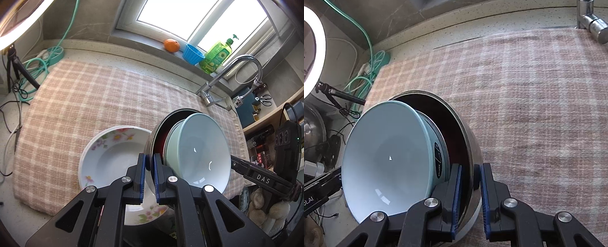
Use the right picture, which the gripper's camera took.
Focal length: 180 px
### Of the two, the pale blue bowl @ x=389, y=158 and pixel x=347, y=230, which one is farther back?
pixel x=347, y=230

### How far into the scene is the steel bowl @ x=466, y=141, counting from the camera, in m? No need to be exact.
about 0.12 m

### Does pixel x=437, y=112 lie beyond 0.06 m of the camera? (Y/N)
Y

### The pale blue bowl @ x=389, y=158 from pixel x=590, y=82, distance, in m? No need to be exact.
about 0.30 m

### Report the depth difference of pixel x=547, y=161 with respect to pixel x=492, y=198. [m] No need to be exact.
about 0.13 m

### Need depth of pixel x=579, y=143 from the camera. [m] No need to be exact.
about 0.20 m

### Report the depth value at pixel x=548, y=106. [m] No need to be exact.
about 0.24 m

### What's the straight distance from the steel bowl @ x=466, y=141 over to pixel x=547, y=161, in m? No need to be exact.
about 0.15 m

